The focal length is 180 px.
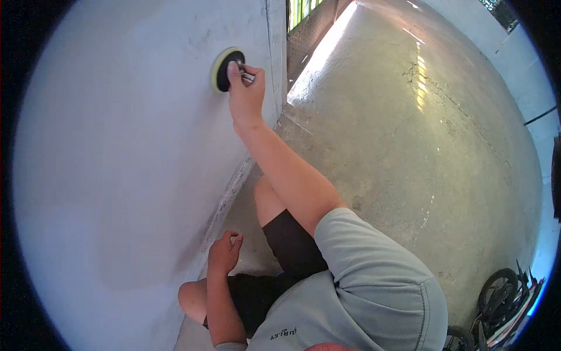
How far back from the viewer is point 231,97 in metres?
0.275

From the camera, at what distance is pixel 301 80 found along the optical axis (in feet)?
2.837

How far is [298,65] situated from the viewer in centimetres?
74.9

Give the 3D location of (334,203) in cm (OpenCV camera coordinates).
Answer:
(8.2, 4.8, 32.4)

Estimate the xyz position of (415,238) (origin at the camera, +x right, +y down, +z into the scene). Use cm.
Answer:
(67.3, 32.4, 75.2)

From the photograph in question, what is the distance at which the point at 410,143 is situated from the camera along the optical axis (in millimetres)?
824

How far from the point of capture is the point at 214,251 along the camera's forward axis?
41.0 centimetres

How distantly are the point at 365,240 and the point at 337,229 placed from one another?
51 mm

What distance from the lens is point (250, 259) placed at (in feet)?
2.458

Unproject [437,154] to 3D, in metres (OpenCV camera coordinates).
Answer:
(0.884, -0.141, 0.807)

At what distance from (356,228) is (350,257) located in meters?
0.056

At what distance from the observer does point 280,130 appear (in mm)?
826

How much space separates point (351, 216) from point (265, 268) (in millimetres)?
579

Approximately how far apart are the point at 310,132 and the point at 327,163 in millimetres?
166

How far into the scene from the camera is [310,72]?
2.867 ft

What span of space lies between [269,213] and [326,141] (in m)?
0.543

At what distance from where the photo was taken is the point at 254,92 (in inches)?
11.43

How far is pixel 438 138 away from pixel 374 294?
3.708 ft
